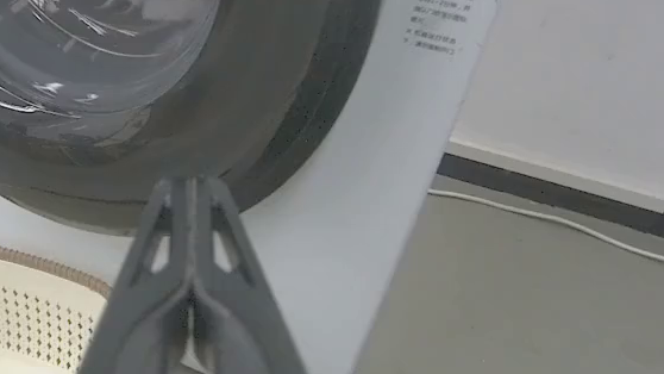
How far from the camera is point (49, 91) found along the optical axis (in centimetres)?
46.3

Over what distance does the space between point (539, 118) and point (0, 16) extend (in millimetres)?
776

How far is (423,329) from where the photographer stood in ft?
2.618

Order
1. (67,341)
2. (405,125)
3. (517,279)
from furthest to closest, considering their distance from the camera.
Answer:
(517,279), (67,341), (405,125)

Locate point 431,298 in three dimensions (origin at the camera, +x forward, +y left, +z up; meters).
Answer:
(0.840, -0.124, -0.147)

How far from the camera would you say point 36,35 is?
0.466 m

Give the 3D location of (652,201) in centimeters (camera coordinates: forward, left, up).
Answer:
(99.7, -45.9, -2.0)

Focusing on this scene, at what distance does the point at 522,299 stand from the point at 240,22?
0.659m

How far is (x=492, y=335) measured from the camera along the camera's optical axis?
816mm

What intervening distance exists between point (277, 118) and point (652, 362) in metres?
0.686

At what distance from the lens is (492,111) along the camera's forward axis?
974mm

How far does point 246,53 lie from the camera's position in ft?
1.148

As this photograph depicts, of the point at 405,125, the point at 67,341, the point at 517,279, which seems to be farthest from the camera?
the point at 517,279

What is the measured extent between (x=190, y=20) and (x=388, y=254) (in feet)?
0.753

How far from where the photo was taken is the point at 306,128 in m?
0.356

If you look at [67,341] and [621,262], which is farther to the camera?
[621,262]

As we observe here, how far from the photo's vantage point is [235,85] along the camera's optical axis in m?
0.364

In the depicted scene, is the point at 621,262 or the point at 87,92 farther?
the point at 621,262

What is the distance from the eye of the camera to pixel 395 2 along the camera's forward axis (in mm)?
353

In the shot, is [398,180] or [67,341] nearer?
[398,180]

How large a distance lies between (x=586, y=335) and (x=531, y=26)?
415 mm

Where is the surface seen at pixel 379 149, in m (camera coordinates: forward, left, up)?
(0.412, -0.029, 0.026)

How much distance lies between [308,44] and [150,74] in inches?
6.69
